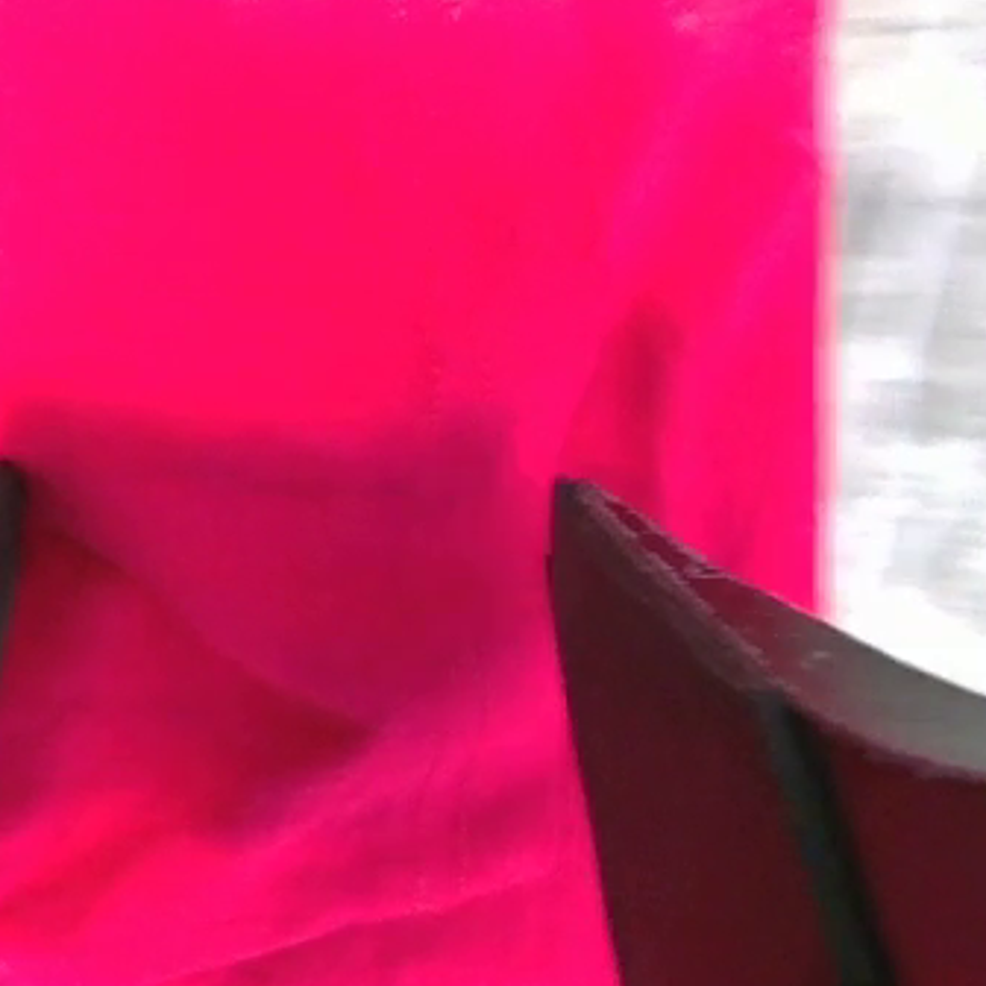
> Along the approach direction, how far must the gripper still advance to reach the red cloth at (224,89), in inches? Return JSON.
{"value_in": 1.4}
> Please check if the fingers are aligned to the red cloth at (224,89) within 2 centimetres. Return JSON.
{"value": false}
